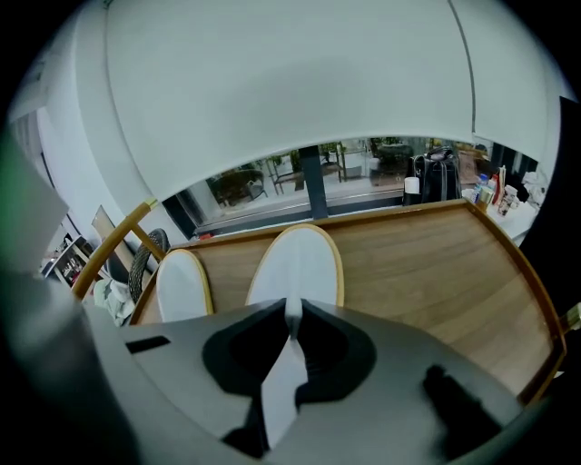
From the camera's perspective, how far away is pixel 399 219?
0.567 feet

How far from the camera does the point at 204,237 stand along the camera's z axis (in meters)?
0.84

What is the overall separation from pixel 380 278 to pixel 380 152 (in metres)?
0.90

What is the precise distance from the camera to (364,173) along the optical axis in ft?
2.65

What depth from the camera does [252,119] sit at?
385 millimetres

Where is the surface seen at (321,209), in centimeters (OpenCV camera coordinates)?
(13.6, -10.5, 64.3)

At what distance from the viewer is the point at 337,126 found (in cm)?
38.6

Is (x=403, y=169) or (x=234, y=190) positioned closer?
(x=403, y=169)

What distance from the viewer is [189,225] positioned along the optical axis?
856mm

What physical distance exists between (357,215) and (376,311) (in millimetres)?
129

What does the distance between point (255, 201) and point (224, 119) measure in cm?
65.9

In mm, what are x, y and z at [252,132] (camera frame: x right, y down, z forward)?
(-144, -351, 412)

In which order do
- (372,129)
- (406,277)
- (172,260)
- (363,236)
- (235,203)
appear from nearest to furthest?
(406,277) < (363,236) < (172,260) < (372,129) < (235,203)

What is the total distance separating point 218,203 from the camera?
3.614 feet

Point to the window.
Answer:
(364,172)

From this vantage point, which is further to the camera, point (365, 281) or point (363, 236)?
point (363, 236)

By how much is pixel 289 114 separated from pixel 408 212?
45.4 centimetres

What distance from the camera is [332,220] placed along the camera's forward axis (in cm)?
19.7
